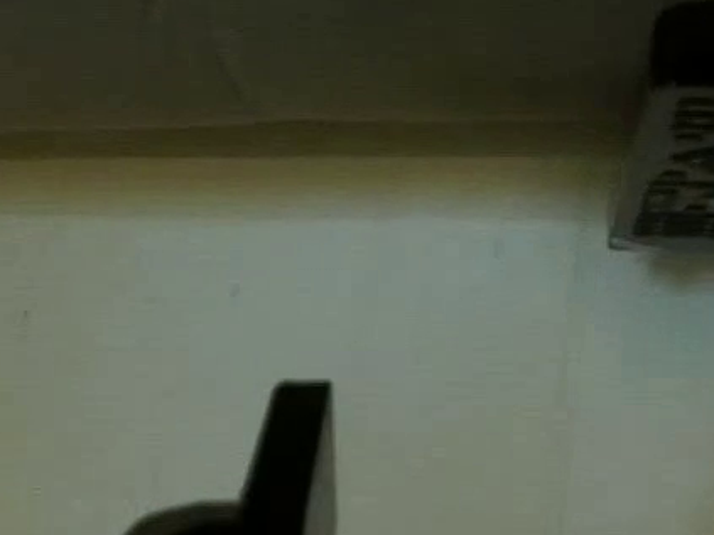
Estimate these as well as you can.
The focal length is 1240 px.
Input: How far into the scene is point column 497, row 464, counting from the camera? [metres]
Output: I'd say 0.447 metres.
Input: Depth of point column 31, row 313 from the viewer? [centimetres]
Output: I'd estimate 54.6 centimetres.
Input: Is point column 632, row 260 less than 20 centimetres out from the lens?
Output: No
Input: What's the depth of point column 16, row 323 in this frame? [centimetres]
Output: 54.6 centimetres.
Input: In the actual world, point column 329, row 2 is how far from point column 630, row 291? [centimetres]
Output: Roughly 16.9 centimetres.
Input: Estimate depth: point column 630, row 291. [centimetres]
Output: About 44.1 centimetres from the camera.
